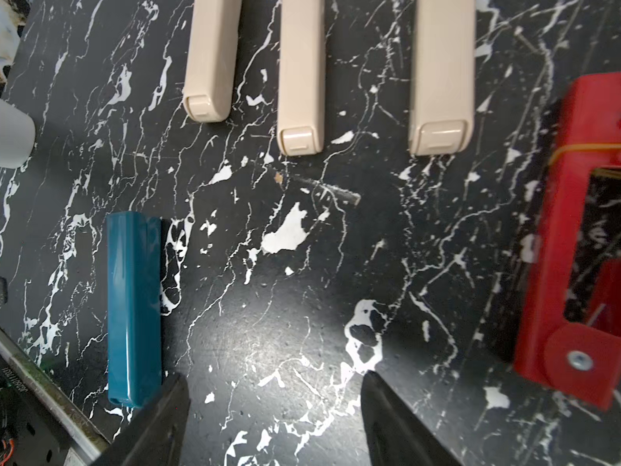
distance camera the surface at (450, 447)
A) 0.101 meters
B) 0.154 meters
B) 0.154 meters
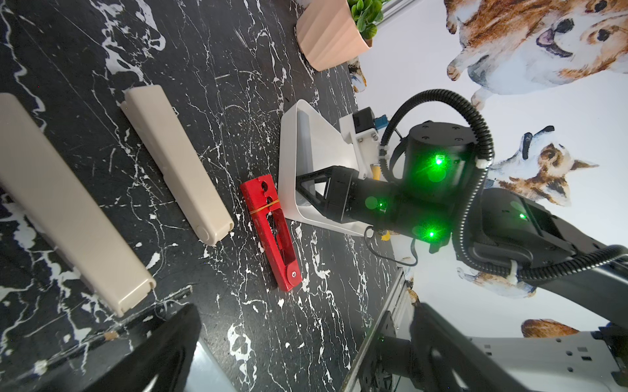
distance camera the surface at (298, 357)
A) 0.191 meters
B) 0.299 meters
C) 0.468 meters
B) 0.299 meters
